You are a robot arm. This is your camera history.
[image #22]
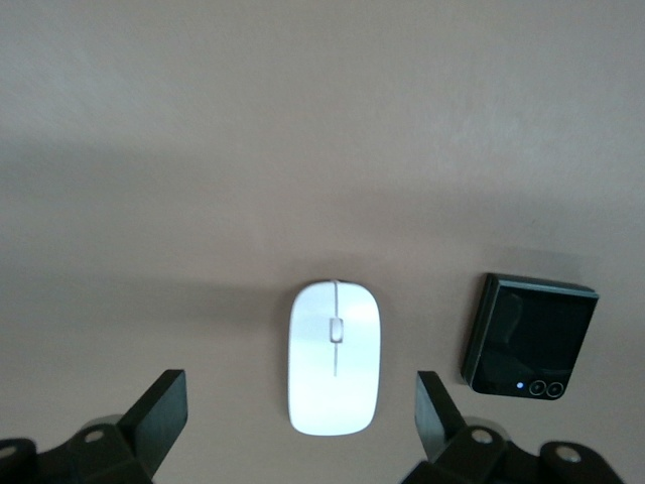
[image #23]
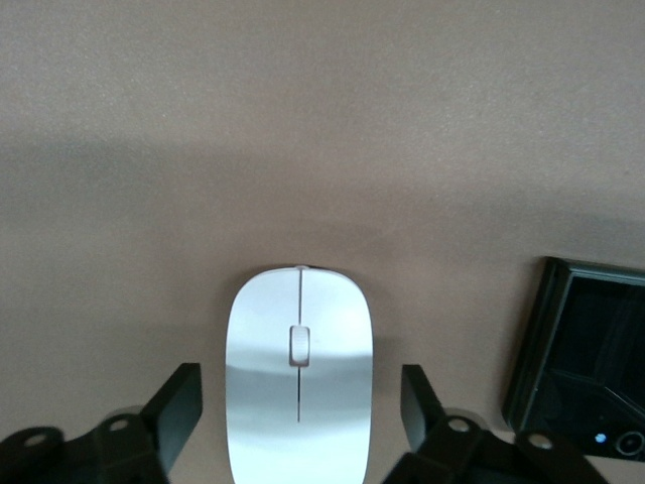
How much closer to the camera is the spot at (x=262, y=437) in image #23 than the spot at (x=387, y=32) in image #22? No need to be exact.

7 centimeters

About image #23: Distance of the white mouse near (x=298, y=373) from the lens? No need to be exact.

15 centimeters

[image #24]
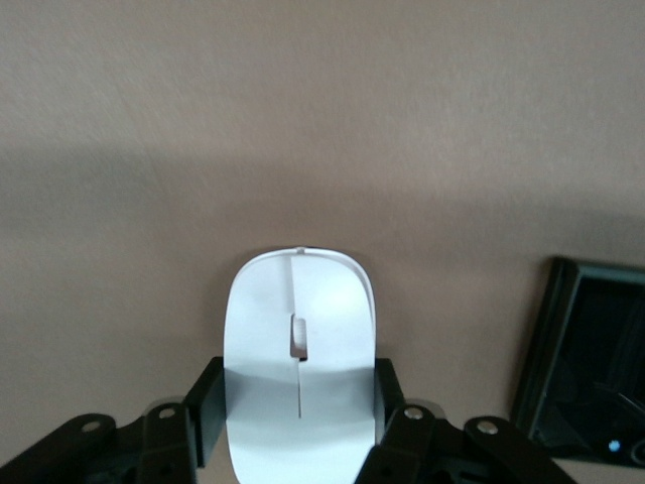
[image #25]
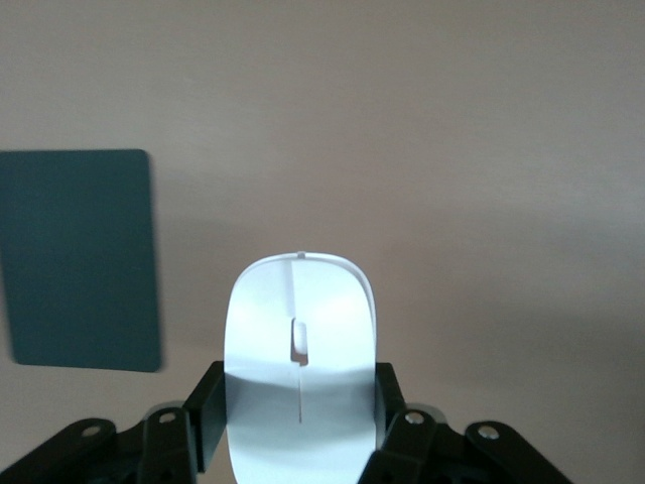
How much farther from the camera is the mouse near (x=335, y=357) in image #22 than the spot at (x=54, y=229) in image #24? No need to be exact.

9 centimeters

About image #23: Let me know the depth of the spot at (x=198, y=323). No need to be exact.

16 centimeters

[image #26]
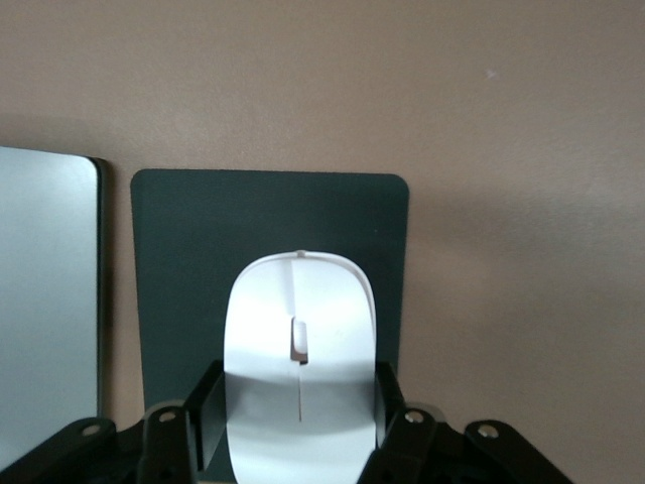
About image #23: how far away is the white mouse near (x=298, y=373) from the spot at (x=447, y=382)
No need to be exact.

7 centimeters

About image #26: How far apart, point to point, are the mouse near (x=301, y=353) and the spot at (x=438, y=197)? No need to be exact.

13 centimeters

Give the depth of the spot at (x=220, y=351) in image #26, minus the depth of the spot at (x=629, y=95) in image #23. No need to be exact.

10 centimeters

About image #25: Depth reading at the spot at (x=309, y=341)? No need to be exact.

14 centimeters

